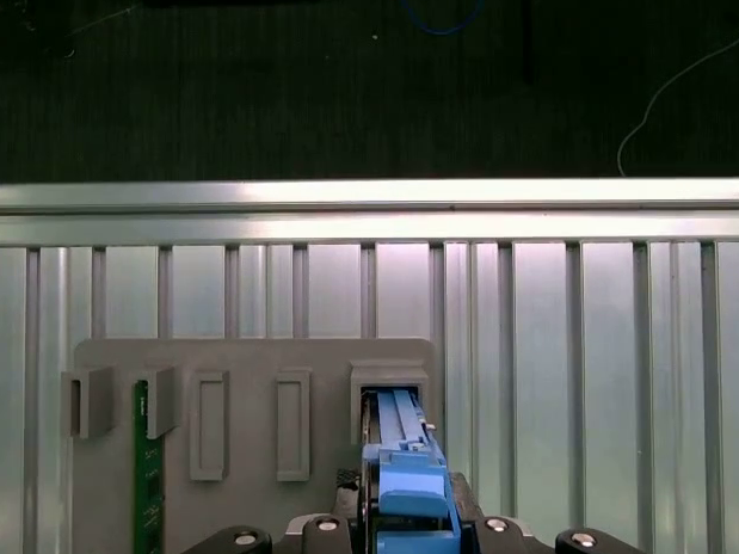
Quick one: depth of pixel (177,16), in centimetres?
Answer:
111.6 centimetres
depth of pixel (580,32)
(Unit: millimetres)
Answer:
1105 millimetres
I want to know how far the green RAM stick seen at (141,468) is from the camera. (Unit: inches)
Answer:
9.6 inches
